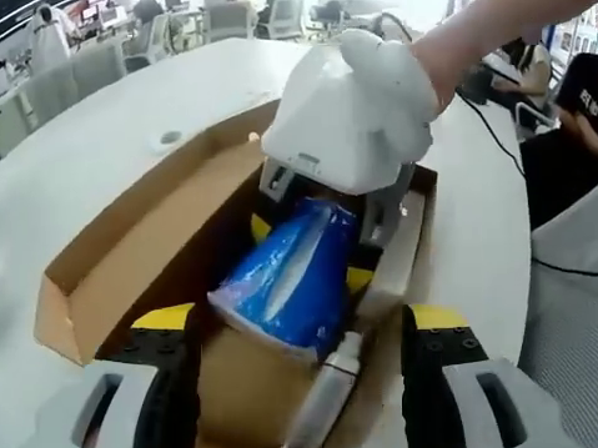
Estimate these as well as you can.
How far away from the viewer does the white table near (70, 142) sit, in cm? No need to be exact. It's 42 centimetres away.
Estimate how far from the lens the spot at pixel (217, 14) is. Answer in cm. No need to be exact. Its depth is about 180 centimetres.
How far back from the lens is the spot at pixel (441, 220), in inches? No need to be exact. Maybe 12 inches.
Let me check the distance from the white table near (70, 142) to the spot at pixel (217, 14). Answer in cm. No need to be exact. Estimated: 225 centimetres.
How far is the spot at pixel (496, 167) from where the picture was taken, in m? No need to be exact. Estimated at 0.38 metres.
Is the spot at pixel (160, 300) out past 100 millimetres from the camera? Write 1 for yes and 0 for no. 1
